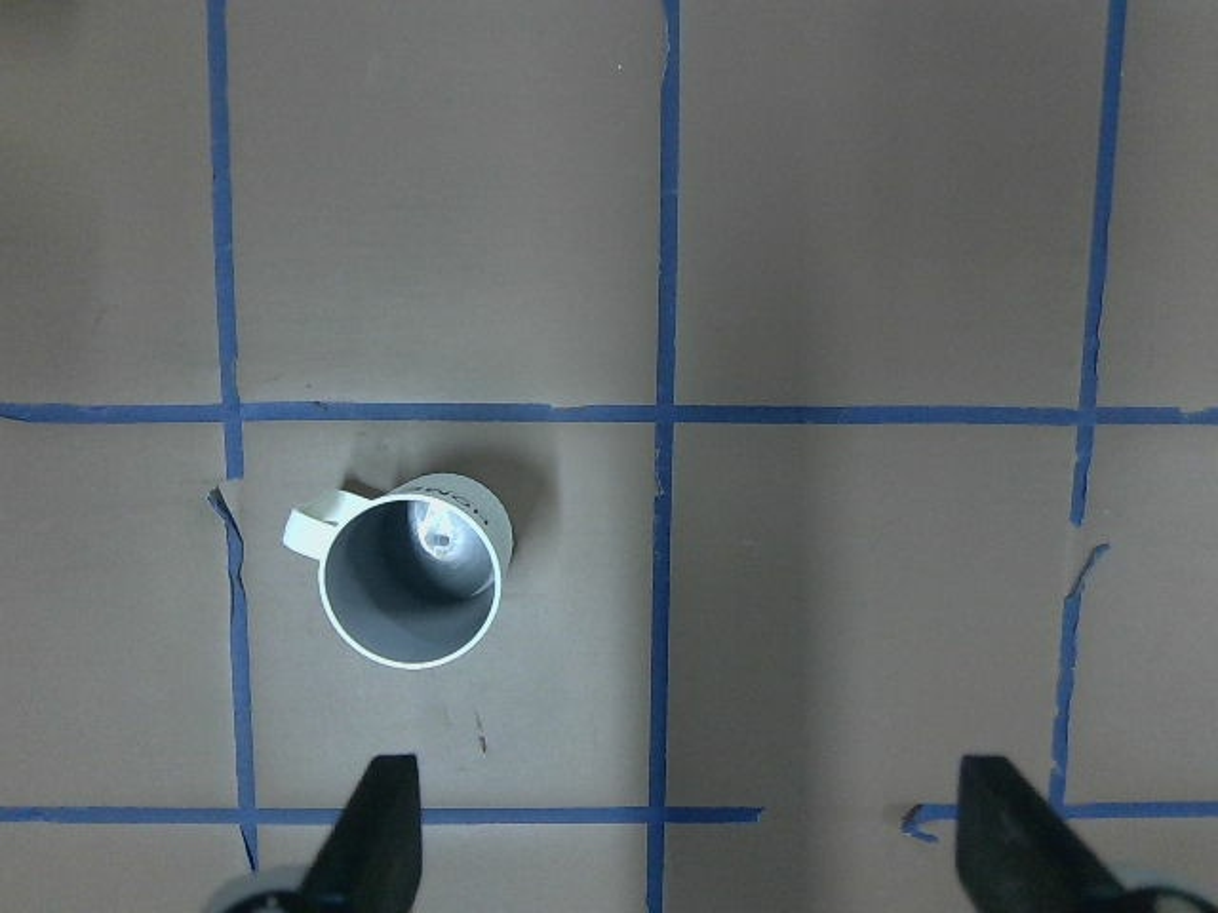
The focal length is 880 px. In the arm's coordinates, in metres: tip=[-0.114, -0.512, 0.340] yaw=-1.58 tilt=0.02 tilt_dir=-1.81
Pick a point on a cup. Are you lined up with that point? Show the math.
Cup: pixel (412, 560)
Where the gripper would land: (623, 494)
Offset right in the picture ≈ -0.122 m
Offset up in the picture ≈ -0.037 m
Picture right, in the arm's axes = (cos(yaw), sin(yaw)) = (cos(-1.58), sin(-1.58)) = (-0.009, -1.000)
Picture up, in the arm's axes = (-sin(yaw), cos(yaw)) = (1.000, -0.009)
Move = offset right × picture right + offset up × picture up = -0.122 × (-0.009, -1.000) + (-0.037) × (1.000, -0.009) = (-0.036, 0.122) m
New position = tip + move = (-0.114, -0.512) + (-0.036, 0.122) = (-0.150, -0.390) m
Distance to move = √((-0.036)² + 0.122²) = 0.127 m
Lined up (within 0.02 m)? 0.127 ≥ 0.02, so no
